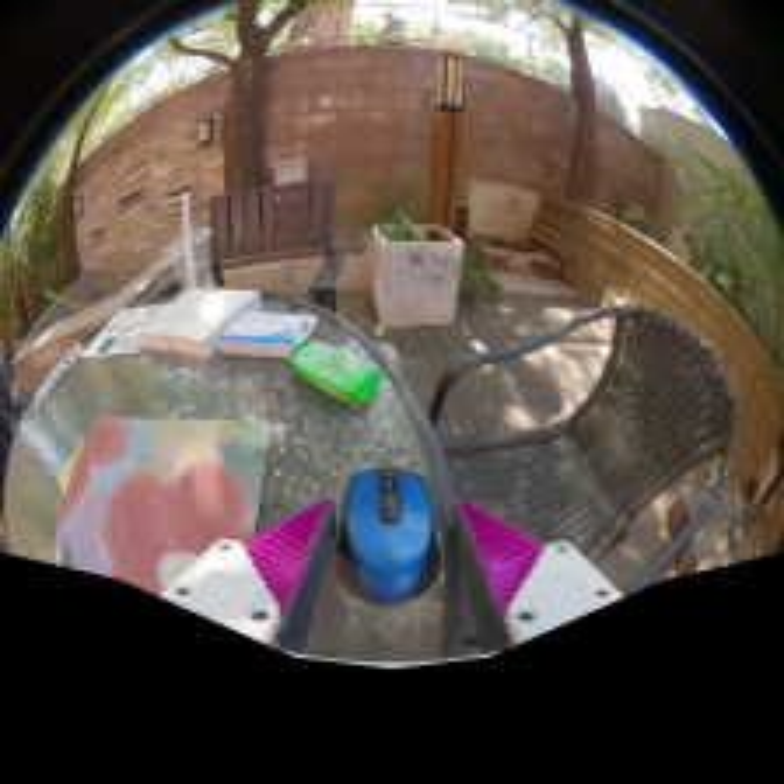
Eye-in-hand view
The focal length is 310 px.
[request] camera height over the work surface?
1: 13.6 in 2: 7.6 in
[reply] 2
